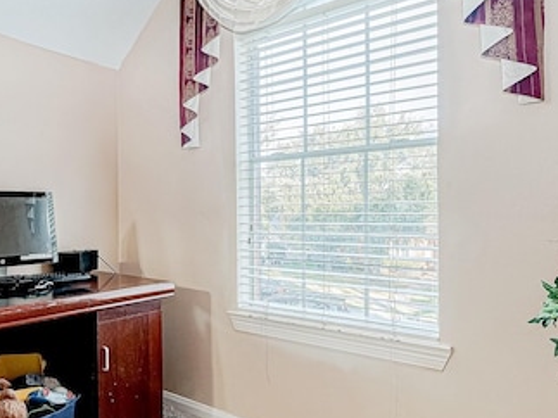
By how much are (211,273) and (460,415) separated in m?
1.34

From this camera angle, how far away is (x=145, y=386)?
7.92 ft

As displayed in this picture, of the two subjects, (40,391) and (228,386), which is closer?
(40,391)

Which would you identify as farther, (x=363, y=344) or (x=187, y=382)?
(x=187, y=382)

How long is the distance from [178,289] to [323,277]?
3.05 feet

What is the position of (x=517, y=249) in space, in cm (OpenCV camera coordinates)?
(83, 15, 202)

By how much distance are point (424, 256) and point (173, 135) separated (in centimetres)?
153

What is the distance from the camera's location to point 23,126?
2567 mm

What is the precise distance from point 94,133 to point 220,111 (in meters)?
0.85

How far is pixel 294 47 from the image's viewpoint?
2.57 m

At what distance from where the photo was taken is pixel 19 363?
239cm

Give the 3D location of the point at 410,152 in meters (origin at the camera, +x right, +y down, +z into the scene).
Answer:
(0.52, -0.23, 2.26)

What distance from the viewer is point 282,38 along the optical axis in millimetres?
2616

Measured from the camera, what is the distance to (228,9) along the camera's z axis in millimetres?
2615

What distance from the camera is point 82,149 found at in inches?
115

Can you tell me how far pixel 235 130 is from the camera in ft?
8.92

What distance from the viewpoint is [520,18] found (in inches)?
77.6

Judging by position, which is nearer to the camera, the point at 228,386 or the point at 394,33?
the point at 394,33

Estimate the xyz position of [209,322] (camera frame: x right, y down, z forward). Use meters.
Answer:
(-0.40, 0.64, 2.84)

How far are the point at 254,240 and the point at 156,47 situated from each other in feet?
4.42

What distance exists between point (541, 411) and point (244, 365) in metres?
1.32
